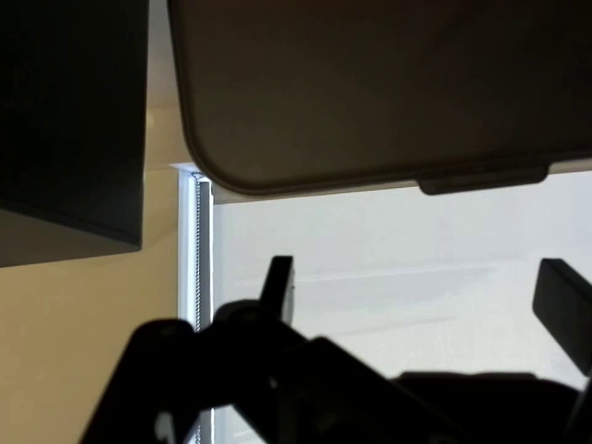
The spot at pixel (x=394, y=281) sits 715 millimeters from the camera.
The depth of the spot at pixel (x=444, y=320) is 686 millimeters.
The spot at pixel (x=436, y=360) lies at roughly 677 millimeters from the camera.
